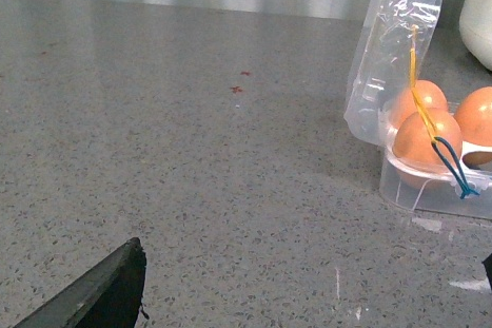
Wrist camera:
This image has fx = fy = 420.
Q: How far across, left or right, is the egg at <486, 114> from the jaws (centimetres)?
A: Right: 13.5 centimetres
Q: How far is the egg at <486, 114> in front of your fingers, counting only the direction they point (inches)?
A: 7.5 inches
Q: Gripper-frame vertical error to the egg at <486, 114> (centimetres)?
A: Down: 4.5 centimetres
